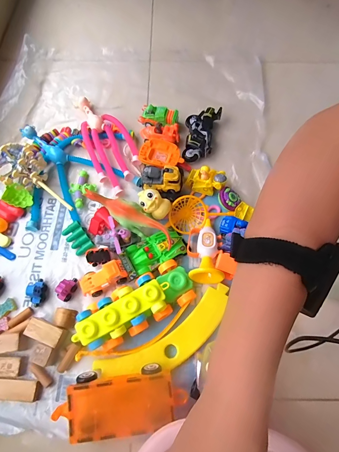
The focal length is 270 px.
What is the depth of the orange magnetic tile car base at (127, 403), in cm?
39.8
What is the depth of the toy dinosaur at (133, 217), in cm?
51.0
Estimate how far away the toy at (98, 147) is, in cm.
61.5
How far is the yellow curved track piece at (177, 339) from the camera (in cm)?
45.1
